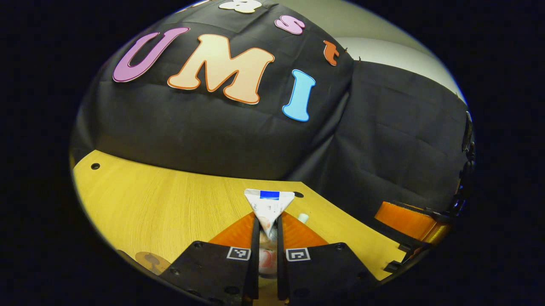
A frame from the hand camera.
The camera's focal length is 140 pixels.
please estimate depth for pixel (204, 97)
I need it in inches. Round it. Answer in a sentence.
From the viewpoint of this photo, pixel (204, 97) is 14 in away.
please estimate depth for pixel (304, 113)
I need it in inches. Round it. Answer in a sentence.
From the viewpoint of this photo, pixel (304, 113) is 22 in away.
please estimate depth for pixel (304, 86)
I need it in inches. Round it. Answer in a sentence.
From the viewpoint of this photo, pixel (304, 86) is 20 in away.
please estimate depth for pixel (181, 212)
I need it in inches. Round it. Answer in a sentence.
From the viewpoint of this photo, pixel (181, 212) is 10 in away.
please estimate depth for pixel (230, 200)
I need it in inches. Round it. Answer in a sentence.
From the viewpoint of this photo, pixel (230, 200) is 15 in away.
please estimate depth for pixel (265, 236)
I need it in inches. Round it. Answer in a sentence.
From the viewpoint of this photo, pixel (265, 236) is 4 in away.
